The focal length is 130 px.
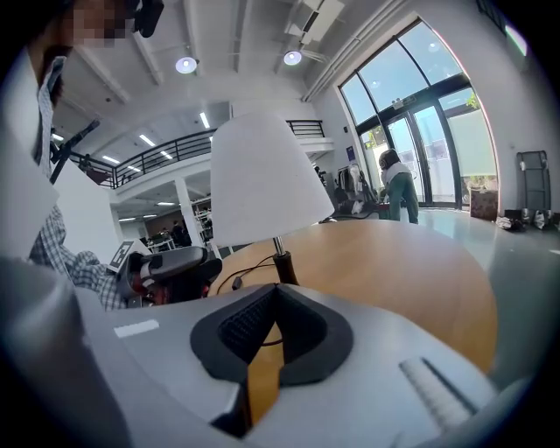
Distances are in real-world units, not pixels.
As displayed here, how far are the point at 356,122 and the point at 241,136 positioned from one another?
472.3 cm

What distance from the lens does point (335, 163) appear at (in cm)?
411.6

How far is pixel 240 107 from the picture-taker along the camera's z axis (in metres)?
3.294

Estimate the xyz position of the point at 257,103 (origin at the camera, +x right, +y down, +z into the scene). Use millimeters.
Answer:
(-669, -3776, 3410)

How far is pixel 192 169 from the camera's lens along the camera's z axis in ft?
10.488

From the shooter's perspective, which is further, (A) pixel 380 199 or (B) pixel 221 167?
(A) pixel 380 199

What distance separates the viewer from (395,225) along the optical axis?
484 millimetres

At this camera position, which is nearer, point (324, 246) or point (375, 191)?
point (324, 246)

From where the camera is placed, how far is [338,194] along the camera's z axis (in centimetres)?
410.2

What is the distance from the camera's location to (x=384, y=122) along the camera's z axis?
7.670 feet

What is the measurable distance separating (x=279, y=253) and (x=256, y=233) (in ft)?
0.354

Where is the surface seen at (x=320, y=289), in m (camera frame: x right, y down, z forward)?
(0.105, 0.172, 0.298)

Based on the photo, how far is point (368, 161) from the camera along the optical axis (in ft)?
10.852

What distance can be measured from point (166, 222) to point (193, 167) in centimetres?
303.8

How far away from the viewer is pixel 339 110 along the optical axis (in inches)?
125.53

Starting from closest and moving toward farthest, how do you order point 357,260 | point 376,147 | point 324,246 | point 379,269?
point 379,269, point 357,260, point 324,246, point 376,147

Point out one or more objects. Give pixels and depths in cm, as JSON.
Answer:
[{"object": "lamp stem", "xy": [282, 262], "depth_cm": 24.0}]

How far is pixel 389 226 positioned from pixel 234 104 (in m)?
4.928
